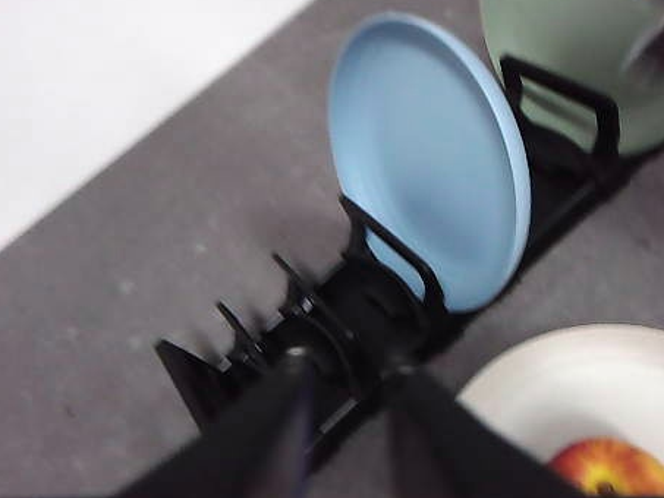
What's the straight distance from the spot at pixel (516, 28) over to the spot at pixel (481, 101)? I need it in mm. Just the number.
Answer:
152
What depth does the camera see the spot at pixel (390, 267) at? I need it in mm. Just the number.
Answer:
500
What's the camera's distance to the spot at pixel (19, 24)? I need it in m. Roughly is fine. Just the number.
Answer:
0.65
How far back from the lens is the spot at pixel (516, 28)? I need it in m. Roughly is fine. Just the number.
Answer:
0.50
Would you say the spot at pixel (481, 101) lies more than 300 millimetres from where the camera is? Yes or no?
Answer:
yes
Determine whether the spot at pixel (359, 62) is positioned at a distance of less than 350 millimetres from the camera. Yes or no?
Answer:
no
